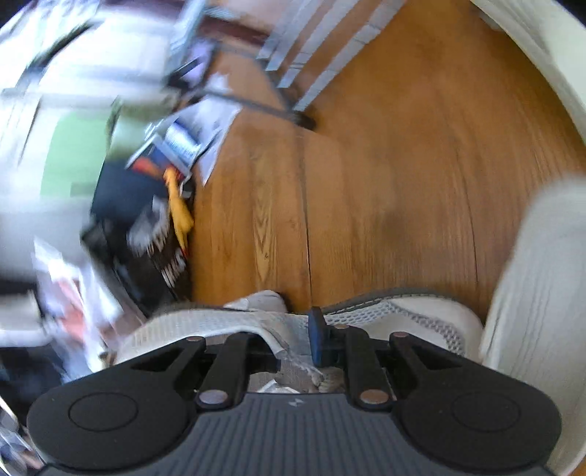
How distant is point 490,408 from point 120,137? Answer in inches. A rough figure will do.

37 inches

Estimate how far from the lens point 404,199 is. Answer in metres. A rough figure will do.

0.26 metres

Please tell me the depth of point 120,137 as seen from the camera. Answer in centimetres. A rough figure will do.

67 centimetres

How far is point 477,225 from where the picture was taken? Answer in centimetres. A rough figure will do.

20 centimetres

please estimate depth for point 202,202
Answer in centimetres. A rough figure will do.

74 centimetres

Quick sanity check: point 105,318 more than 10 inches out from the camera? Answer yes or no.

yes

